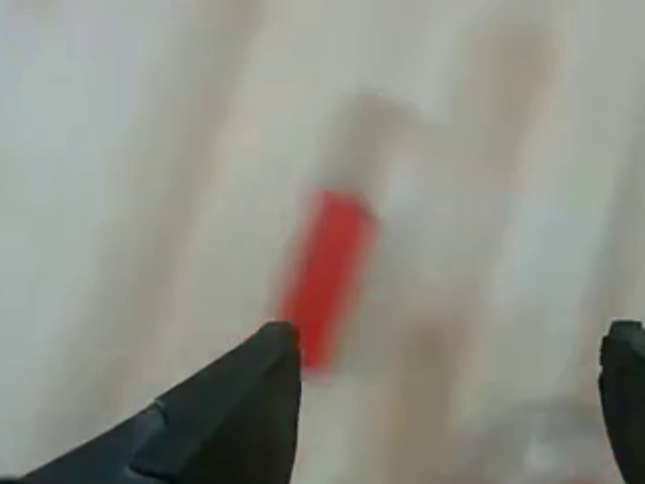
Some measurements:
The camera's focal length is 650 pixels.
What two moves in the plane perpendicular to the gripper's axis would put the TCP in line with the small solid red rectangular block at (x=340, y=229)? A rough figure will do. left: 3 cm, down: 4 cm
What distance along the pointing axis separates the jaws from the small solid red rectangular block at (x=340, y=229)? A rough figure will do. 16 cm
